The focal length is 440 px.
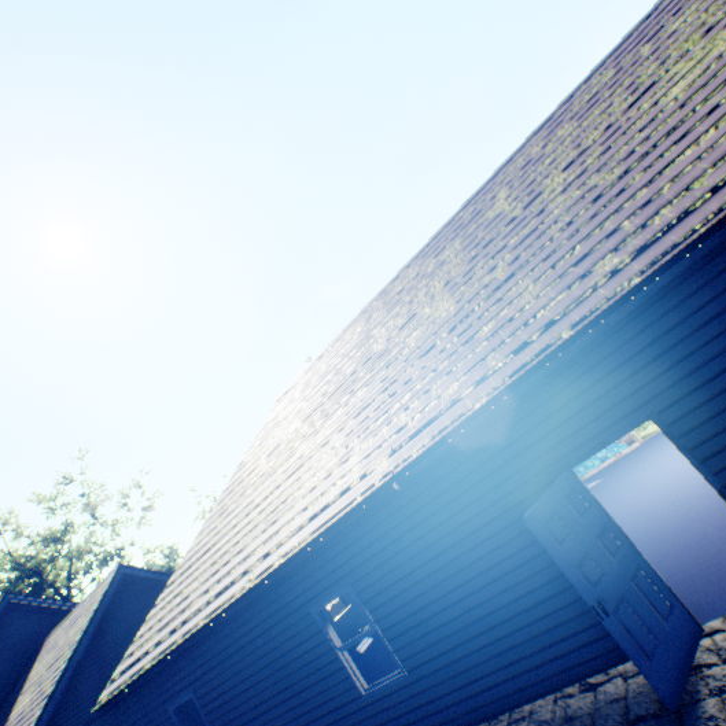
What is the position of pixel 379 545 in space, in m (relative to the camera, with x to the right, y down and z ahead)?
(0.27, 2.83, 6.72)

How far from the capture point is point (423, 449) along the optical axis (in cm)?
601

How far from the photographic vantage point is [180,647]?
29.1 ft

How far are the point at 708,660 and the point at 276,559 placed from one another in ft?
19.8

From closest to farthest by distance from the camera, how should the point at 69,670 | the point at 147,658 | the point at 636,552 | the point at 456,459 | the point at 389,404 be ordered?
the point at 636,552, the point at 456,459, the point at 389,404, the point at 147,658, the point at 69,670

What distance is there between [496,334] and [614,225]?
2.03 m

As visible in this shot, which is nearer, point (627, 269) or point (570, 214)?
point (627, 269)

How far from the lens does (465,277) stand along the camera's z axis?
27.1 feet

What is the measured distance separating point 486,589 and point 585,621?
125 cm

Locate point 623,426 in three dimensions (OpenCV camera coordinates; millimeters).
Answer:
(3080, 745, 5000)

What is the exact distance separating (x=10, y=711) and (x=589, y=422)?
25.7 meters

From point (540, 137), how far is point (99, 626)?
22038 millimetres

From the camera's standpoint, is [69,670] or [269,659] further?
[69,670]

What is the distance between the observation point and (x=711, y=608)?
489 centimetres

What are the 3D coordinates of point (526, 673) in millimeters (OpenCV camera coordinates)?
(2204, 4166, 5689)

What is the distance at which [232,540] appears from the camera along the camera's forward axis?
9.82 metres

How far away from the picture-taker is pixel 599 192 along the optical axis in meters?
6.34

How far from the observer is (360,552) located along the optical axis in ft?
22.6

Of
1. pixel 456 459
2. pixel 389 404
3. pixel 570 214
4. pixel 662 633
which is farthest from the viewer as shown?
pixel 389 404

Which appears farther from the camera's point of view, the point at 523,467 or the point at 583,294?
the point at 523,467

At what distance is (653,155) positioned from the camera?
580 cm

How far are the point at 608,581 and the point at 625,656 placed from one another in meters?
1.42

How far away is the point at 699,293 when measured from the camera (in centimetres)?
459
